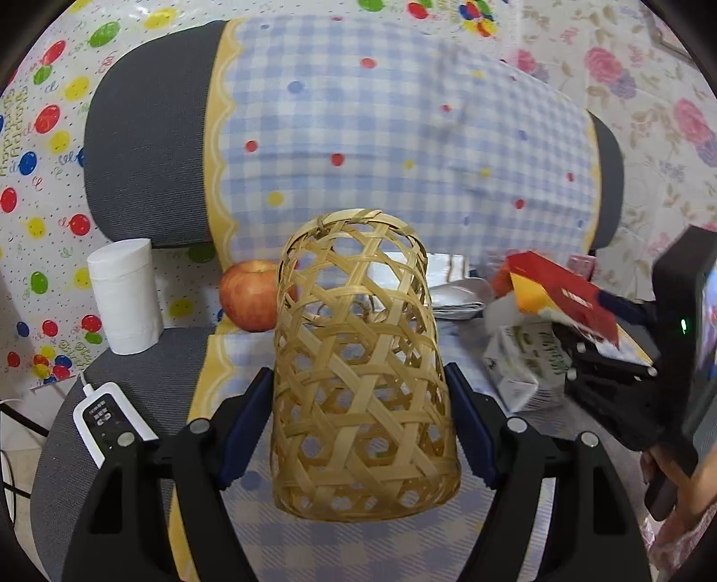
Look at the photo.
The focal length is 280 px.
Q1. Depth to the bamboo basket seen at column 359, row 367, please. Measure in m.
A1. 0.087 m

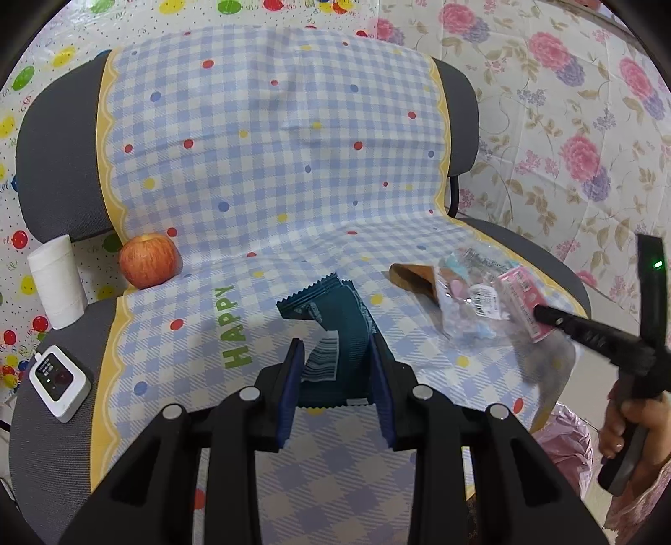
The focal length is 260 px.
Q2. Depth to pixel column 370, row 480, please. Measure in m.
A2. 0.119 m

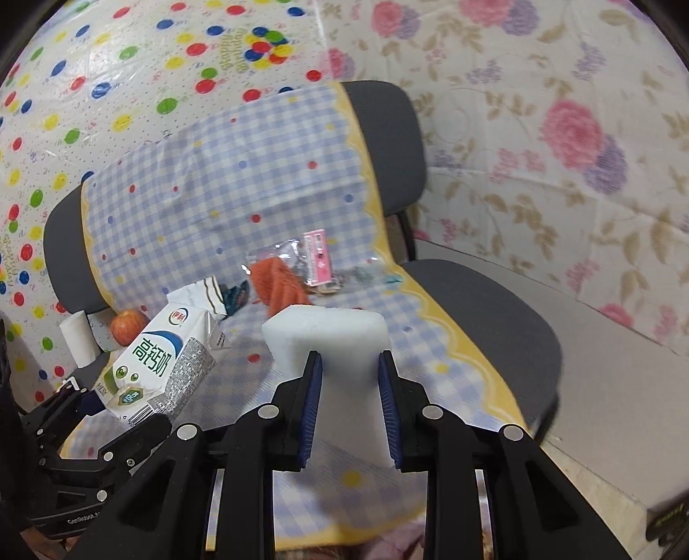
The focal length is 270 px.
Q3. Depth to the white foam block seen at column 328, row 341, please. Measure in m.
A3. 0.123 m

